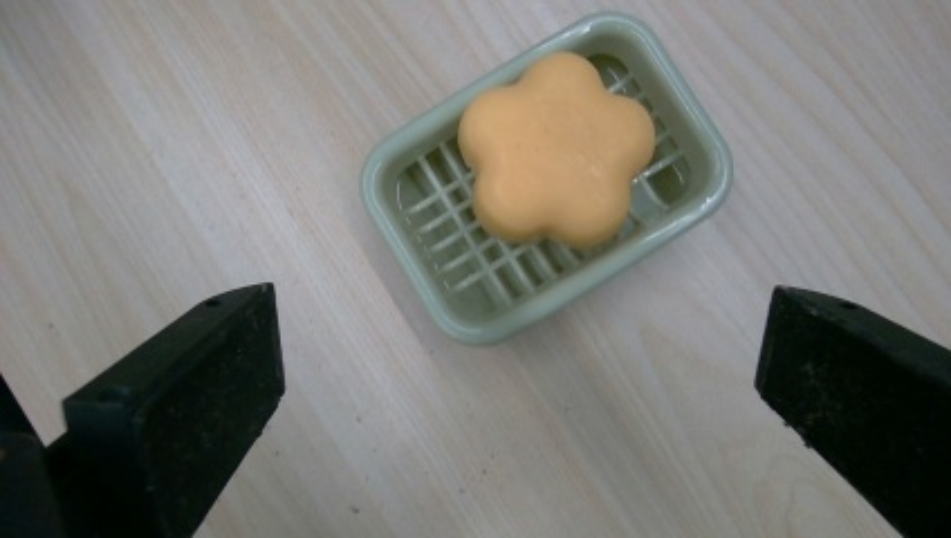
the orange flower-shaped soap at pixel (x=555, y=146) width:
62 mm
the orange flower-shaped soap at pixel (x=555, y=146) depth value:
155 mm
